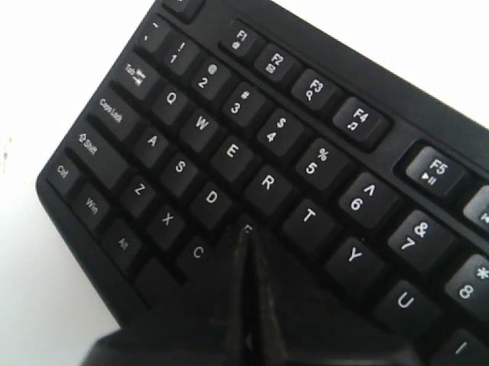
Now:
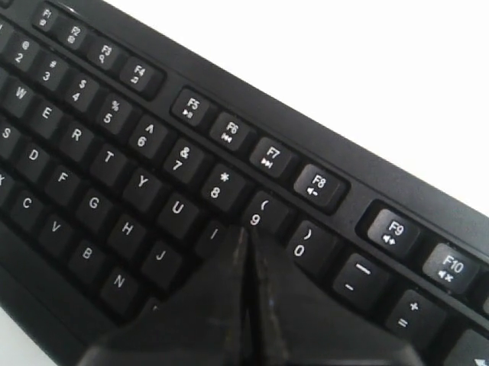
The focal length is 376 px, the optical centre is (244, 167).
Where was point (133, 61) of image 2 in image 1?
[352, 103]
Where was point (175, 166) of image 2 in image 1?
[405, 244]
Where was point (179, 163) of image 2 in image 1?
[411, 241]
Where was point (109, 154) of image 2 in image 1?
[310, 212]
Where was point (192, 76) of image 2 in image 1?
[434, 130]
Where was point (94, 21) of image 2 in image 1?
[299, 50]
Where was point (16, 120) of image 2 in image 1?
[191, 152]
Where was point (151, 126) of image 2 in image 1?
[372, 186]
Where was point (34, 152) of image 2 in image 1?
[213, 194]
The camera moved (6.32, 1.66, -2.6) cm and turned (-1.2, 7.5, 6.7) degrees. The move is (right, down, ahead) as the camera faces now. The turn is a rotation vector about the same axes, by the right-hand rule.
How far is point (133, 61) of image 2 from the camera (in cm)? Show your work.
Match in image 1: (352, 103)
Lens distortion: small
With the camera's turn undone = (352, 103) rotated by (1.2, -7.5, -6.7) degrees = (292, 88)
Shift in x = 292 - 133 = 159 px
Pixels from centre = 292 - 244 = 48 px
Depth = (focal length * move right - pixels from centre * move ahead) / shift = (376 * 6.32 - 48 * (-2.6)) / 159 = (2376.32 - (-124.8)) / 159 = 2501.12 / 159 = 15.7 cm
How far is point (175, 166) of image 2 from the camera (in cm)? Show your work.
Match in image 1: (405, 244)
Lens distortion: small
With the camera's turn undone = (405, 244) rotated by (1.2, -7.5, -6.7) degrees = (356, 217)
Shift in x = 356 - 175 = 181 px
Pixels from centre = 356 - 244 = 112 px
Depth = (focal length * move right - pixels from centre * move ahead) / shift = (376 * 6.32 - 112 * (-2.6)) / 181 = (2376.32 - (-291.2)) / 181 = 2667.52 / 181 = 14.7 cm
